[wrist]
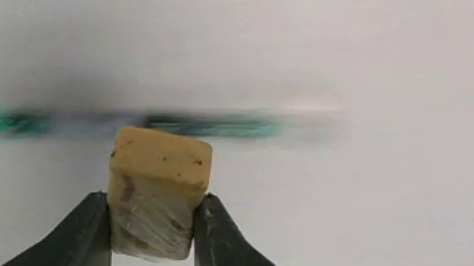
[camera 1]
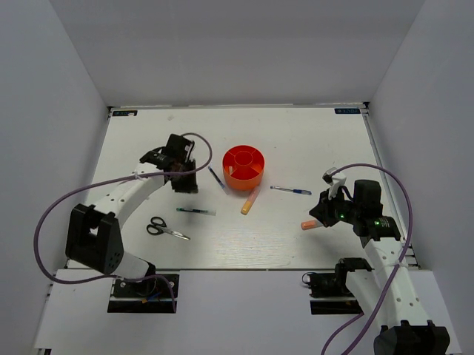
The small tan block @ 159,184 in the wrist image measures 2.1 cm across.
